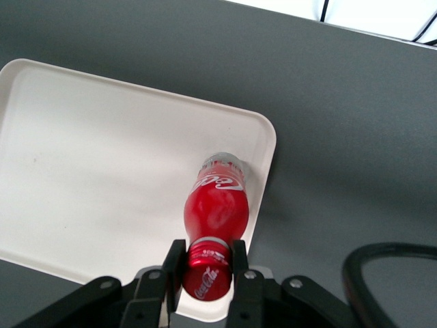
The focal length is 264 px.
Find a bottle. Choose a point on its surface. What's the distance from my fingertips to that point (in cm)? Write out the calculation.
Where the fingertips would meet: pixel (204, 254), depth ≈ 15.5 cm
Bottle: pixel (214, 211), depth ≈ 17.9 cm
Ahead = object depth - fingertip depth = 17.9 - 15.5 = 2.4 cm
Right of the fingertips ≈ 0.5 cm
Down from the fingertips ≈ -2.1 cm
Distance = √(ahead² + right² + down²) = √(2.4² + 0.5² + (-2.1)²) = 3.2 cm
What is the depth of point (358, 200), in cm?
32.9
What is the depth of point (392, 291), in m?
0.32
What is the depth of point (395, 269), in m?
0.32
